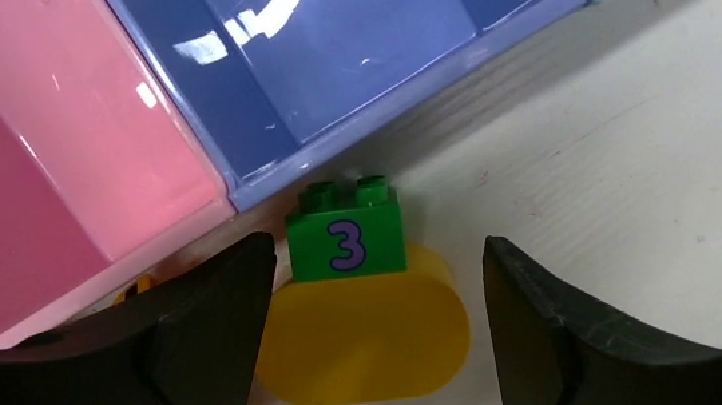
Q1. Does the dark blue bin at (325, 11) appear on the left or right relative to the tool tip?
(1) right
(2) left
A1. 2

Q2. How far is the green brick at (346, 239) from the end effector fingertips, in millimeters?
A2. 10 millimeters

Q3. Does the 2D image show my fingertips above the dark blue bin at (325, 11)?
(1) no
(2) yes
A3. 1

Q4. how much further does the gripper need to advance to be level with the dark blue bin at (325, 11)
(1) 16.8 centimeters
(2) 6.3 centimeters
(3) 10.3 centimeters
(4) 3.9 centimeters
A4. 2

